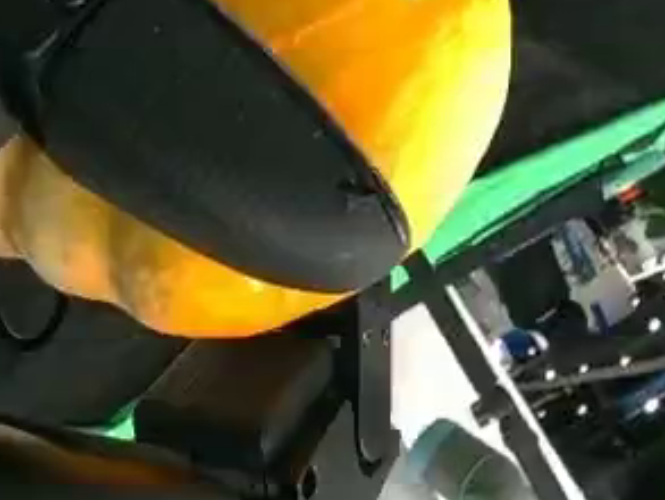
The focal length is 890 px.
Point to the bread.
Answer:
(323, 19)

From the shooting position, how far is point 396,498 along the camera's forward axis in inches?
70.24

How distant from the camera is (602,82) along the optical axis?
906 millimetres

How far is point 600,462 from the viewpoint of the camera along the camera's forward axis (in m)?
5.663

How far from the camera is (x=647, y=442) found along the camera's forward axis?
218.08 inches

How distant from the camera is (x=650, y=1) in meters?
0.922

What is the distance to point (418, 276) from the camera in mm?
852

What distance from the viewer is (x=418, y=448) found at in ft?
5.001
